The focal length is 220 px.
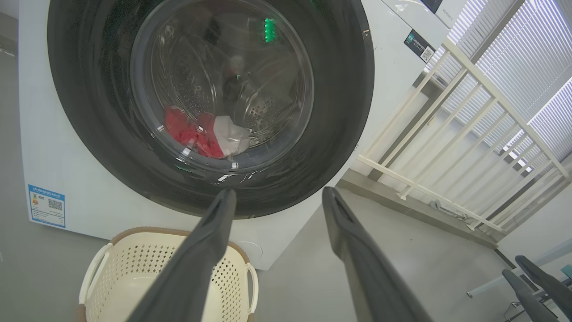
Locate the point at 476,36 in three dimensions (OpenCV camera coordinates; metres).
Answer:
(1.139, -0.702, 1.230)

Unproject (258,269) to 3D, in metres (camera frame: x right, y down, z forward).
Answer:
(-0.076, 0.331, 0.625)

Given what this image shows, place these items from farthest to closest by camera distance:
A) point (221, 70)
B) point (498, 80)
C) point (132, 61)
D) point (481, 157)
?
point (481, 157) → point (498, 80) → point (221, 70) → point (132, 61)

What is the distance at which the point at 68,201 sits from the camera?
42.3 cm

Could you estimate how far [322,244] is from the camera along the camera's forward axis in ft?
2.917

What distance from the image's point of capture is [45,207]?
423 mm

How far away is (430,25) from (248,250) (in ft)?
2.055

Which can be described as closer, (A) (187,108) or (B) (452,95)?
(A) (187,108)

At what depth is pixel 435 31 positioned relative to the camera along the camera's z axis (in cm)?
36.6

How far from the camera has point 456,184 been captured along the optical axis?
1822 millimetres

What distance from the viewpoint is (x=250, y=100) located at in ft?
1.480

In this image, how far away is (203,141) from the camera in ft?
1.517

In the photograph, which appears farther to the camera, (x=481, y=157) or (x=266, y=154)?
(x=481, y=157)

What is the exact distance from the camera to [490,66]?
130.2 centimetres

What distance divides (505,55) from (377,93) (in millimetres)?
1557

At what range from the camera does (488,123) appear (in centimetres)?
150.7

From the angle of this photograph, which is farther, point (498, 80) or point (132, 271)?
point (498, 80)

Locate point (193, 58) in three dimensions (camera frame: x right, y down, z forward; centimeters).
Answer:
(-16.8, -17.6, 39.4)

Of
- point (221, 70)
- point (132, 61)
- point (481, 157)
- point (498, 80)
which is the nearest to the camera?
point (132, 61)

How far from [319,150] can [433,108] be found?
56.01 inches

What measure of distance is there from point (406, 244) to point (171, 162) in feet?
4.592

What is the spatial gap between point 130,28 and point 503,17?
6.026ft

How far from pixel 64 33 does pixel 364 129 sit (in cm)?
49.4
